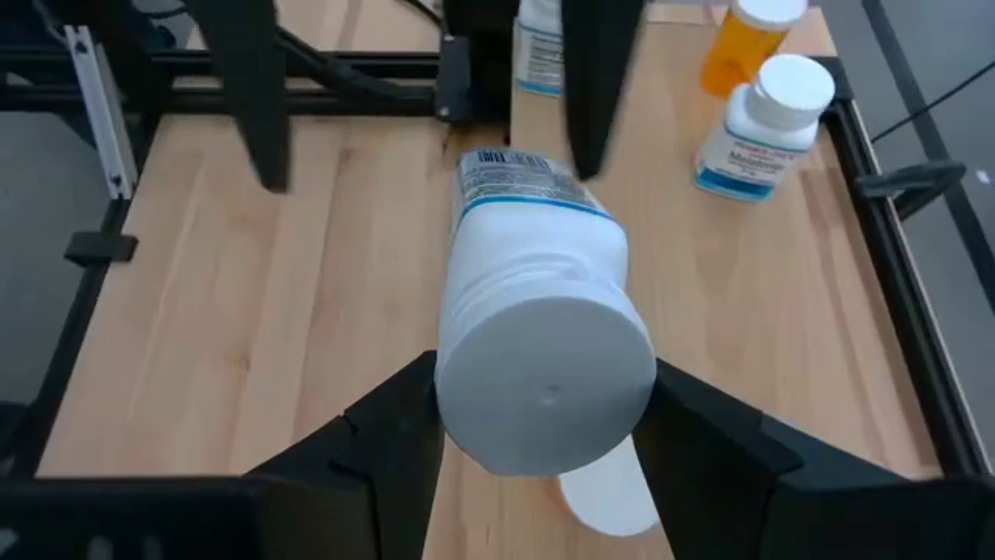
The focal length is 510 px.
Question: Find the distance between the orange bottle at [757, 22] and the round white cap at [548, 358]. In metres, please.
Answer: 0.323 m

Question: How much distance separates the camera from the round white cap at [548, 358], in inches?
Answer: 3.3 in

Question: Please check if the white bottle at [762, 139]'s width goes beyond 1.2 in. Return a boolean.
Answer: True

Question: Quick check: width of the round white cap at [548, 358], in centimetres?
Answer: 3.8 cm

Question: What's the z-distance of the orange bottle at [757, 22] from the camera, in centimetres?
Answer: 30.9 cm

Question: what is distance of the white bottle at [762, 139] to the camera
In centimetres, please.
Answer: 28.1 cm

